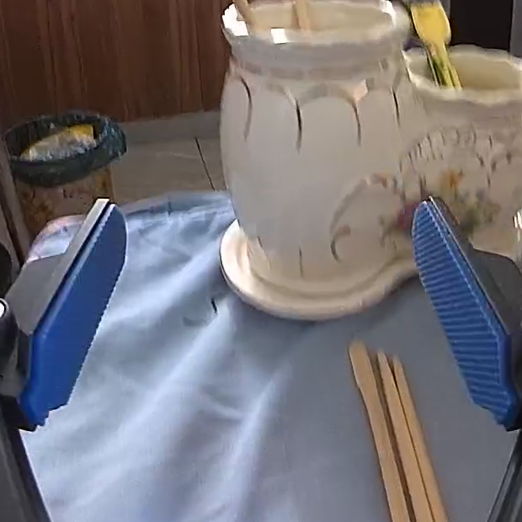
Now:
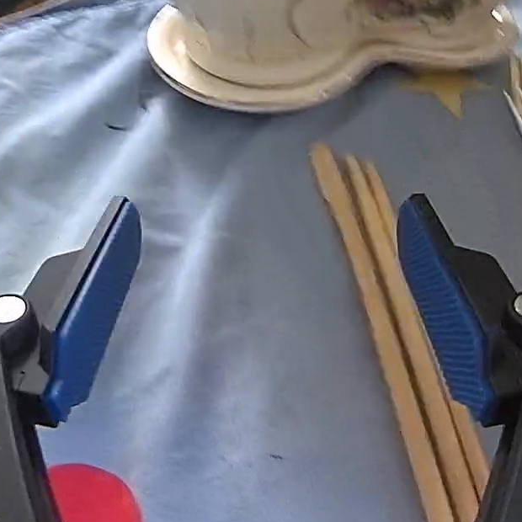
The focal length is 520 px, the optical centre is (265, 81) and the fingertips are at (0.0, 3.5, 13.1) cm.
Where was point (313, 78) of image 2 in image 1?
[353, 289]
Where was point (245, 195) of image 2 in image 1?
[294, 383]
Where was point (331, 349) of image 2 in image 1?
[351, 498]
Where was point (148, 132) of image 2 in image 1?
[218, 328]
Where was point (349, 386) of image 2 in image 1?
out of view
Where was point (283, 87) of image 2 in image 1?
[328, 297]
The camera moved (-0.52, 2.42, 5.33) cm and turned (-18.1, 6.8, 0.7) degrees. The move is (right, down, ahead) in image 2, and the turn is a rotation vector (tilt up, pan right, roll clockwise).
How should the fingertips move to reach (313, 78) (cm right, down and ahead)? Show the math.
In image 1: (353, 289)
Lens distortion: too large to triangulate
Estimated depth: about 21.0 cm
Right of the camera = (x - centre x) * depth / focal length = (313 - 265) * 21.0 / 520 = 1.9 cm
Down from the camera = (y - centre y) * depth / focal length = (78 - 81) * 21.0 / 520 = -0.1 cm
From the fingertips = (right, down, depth) - fingertips = (1.9, -0.1, 21.0) - (0.0, 3.5, 13.1) = (1.9, -3.6, 7.9) cm
Between the fingers? no
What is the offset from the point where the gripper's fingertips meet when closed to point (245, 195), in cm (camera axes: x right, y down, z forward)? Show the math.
In image 1: (294, 383)
Lens distortion: too large to triangulate
Estimated depth: about 18.3 cm
Right of the camera = (x - centre x) * depth / focal length = (245 - 265) * 18.3 / 520 = -0.7 cm
Down from the camera = (y - centre y) * depth / focal length = (195 - 81) * 18.3 / 520 = 4.0 cm
From the fingertips = (right, down, depth) - fingertips = (-0.7, 4.0, 18.3) - (0.0, 3.5, 13.1) = (-0.7, 0.5, 5.2) cm
Between the fingers? no
